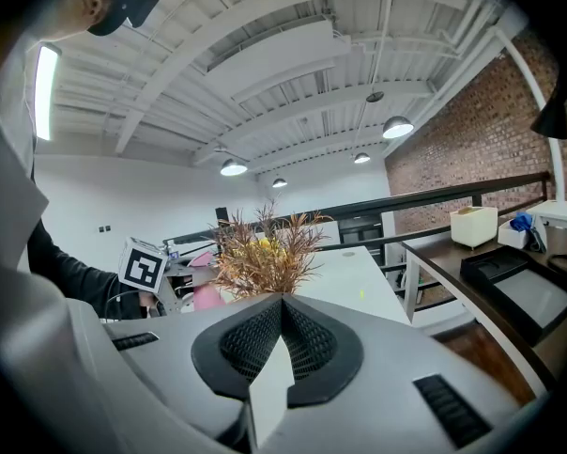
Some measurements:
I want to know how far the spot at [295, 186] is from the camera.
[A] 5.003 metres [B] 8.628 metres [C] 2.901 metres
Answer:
A
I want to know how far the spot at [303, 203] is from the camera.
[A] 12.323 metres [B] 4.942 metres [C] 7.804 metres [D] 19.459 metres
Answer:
B
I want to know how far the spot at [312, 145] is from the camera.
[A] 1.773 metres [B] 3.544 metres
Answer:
B
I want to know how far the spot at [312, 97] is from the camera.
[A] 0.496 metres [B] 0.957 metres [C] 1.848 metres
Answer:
C
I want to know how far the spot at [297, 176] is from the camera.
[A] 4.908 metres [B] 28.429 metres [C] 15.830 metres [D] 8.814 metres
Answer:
A
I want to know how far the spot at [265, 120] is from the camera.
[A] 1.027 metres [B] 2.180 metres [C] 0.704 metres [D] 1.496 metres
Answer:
B
